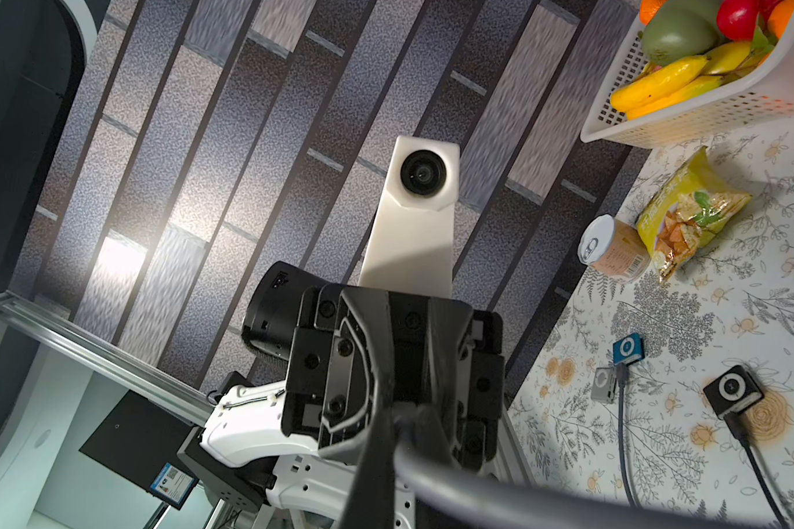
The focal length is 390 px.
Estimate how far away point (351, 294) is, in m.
0.179
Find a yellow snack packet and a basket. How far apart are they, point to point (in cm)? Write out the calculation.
Yellow snack packet: pixel (690, 209), depth ≈ 45.4 cm
Basket: pixel (775, 95), depth ≈ 39.2 cm
Offset in the image plane ≈ 11.4 cm
Depth offset = 45.4 − 39.2 = 6.2 cm
Straight-line distance = √(offset in the image plane² + depth offset²) = √(11.4² + 6.2²) = 13.0 cm
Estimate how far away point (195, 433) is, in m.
0.403
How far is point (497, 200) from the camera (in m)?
0.724
